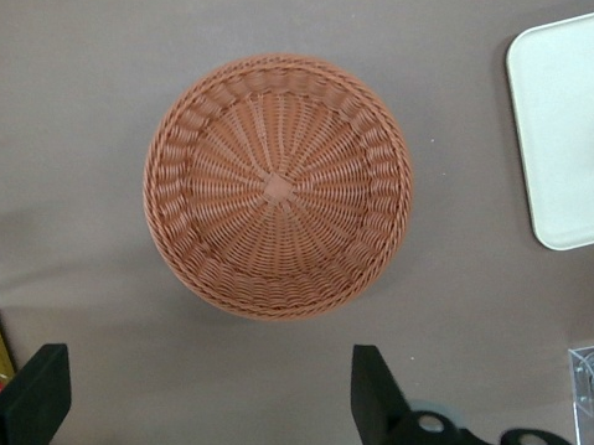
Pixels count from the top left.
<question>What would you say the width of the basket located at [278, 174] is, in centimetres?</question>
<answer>Best guess: 29.0 cm.</answer>
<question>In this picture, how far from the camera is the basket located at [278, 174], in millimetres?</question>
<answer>Maybe 566 mm.</answer>
